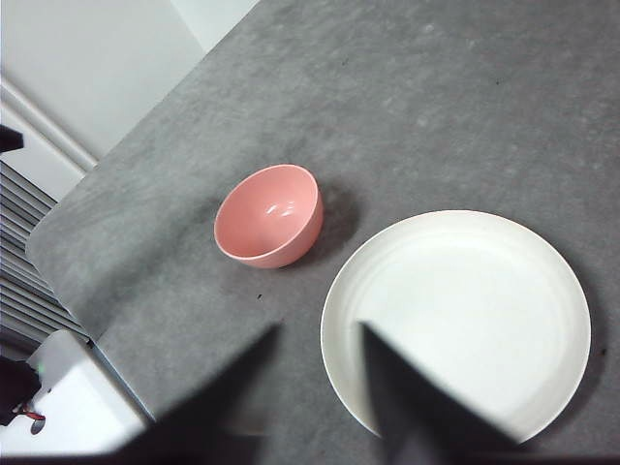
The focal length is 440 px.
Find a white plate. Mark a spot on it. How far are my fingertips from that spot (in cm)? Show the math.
Where the fingertips would meet: pixel (321, 336), depth ≈ 12.3 cm
White plate: pixel (479, 302), depth ≈ 35.7 cm
Forward = object depth - fingertip depth = 35.7 - 12.3 = 23.4 cm
Right of the fingertips ≈ 13.1 cm
Down from the fingertips ≈ 2.9 cm
Total distance = sqrt(forward^2 + right^2 + down^2) = sqrt(23.4^2 + 13.1^2 + 2.9^2) = 27.0 cm
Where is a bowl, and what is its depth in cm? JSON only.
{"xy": [269, 217], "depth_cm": 50.7}
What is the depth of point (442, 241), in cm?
39.4
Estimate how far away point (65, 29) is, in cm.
108.7
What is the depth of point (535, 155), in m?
0.418
